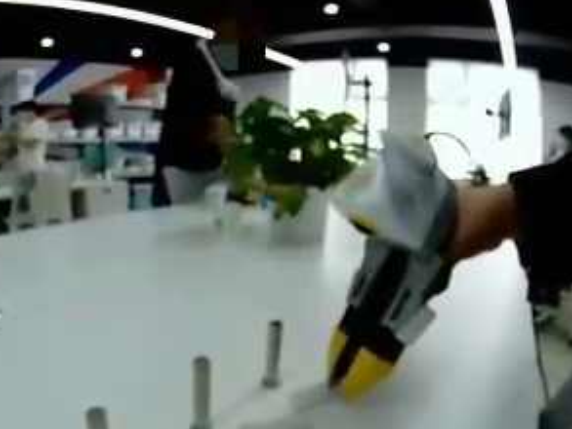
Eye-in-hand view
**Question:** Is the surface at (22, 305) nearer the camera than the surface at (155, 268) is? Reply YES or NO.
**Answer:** YES.

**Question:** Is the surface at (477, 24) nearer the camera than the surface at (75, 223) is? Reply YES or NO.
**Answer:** NO.

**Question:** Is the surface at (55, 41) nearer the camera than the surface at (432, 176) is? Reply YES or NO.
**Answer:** NO.

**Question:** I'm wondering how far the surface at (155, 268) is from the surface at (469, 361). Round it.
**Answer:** 51 cm.

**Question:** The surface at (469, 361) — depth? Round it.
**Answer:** 40 cm.

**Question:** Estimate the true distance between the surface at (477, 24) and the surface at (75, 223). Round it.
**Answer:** 457 cm.

